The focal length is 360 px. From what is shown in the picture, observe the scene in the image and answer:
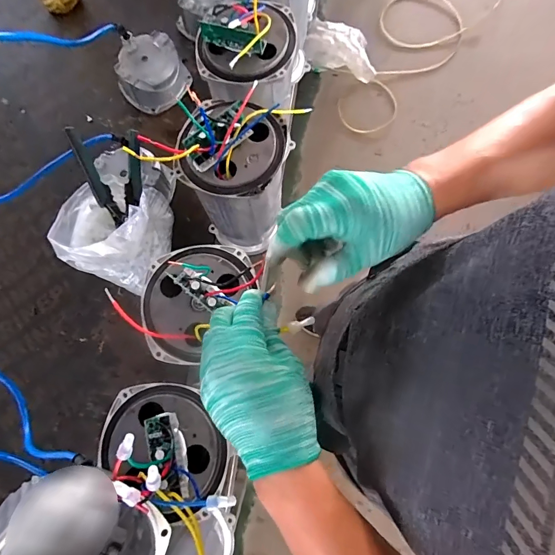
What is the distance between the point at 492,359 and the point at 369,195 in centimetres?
14.3

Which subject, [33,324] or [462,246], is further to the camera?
[33,324]

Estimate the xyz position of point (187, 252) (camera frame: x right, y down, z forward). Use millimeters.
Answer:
(-106, -29, 416)

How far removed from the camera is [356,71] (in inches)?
66.21

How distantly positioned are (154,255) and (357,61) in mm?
1481

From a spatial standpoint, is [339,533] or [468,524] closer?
[468,524]

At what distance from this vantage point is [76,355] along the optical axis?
606 millimetres

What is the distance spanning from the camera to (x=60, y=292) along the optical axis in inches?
25.36

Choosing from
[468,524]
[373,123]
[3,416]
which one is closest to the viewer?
[468,524]

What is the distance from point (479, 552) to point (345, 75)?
1.86 meters

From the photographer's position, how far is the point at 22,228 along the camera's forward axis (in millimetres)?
660

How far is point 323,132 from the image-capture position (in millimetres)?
1671

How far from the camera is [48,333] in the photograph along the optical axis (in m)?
0.62

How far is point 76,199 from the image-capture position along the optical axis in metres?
0.55

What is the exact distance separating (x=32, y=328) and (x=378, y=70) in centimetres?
179.2

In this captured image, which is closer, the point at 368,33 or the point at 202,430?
the point at 202,430

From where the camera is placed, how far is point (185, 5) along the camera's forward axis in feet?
2.42

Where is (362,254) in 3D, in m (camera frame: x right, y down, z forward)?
(0.069, -0.019, 0.306)

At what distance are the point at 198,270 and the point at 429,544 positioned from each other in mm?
308

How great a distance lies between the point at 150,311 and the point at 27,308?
39.9 cm

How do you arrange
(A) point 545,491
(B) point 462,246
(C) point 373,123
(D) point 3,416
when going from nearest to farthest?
(A) point 545,491
(B) point 462,246
(D) point 3,416
(C) point 373,123

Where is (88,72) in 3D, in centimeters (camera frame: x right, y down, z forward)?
(-42.4, -45.7, 79.0)

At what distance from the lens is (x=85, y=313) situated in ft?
2.10
